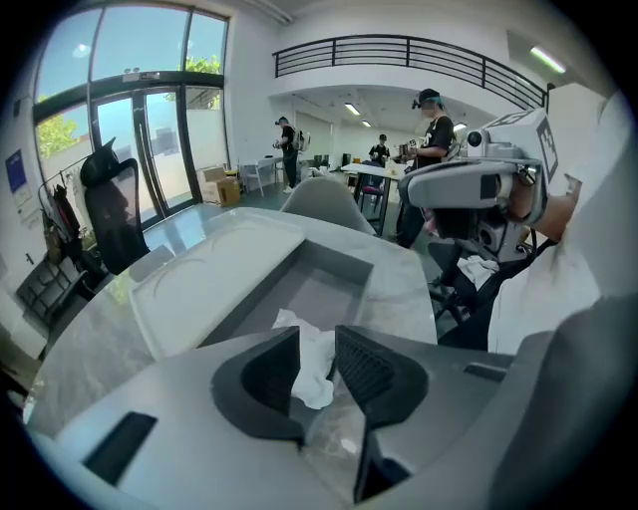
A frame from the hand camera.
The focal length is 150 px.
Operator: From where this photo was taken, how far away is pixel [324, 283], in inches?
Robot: Its depth is about 10.1 inches.
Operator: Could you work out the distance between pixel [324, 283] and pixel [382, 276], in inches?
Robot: Estimated: 4.7 inches.
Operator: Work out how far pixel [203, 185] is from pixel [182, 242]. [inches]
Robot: Roughly 57.6 inches in a straight line.
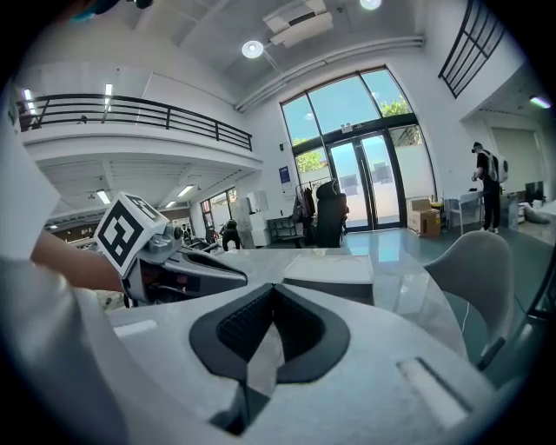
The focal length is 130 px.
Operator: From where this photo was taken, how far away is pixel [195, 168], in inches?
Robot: Its depth is about 123.9 inches.
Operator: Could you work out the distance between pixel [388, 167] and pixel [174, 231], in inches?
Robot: Estimated: 156.0 inches.
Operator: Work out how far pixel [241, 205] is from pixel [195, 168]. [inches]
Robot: Roughly 69.2 inches in a straight line.
